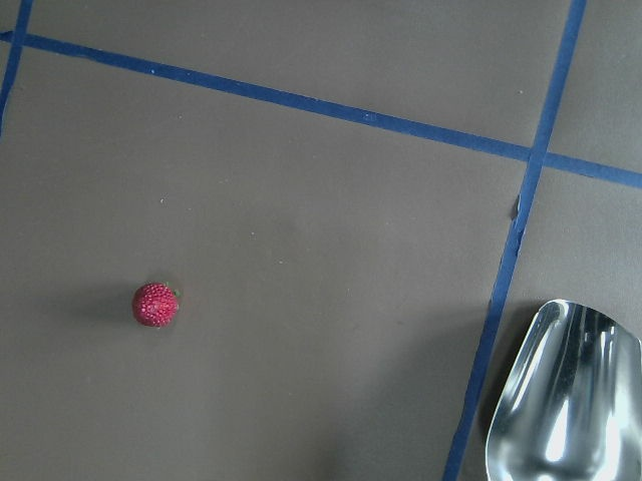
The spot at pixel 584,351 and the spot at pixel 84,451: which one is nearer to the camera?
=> That would be the spot at pixel 584,351.
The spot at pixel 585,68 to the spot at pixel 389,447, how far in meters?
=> They're about 0.301 m apart.
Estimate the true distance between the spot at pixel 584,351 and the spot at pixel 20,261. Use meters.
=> About 0.416 m apart.
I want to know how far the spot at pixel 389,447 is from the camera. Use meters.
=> The camera is 0.336 m from the spot at pixel 389,447.
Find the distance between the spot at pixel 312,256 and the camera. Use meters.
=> About 0.340 m.
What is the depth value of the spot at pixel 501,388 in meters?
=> The spot at pixel 501,388 sits about 0.328 m away.
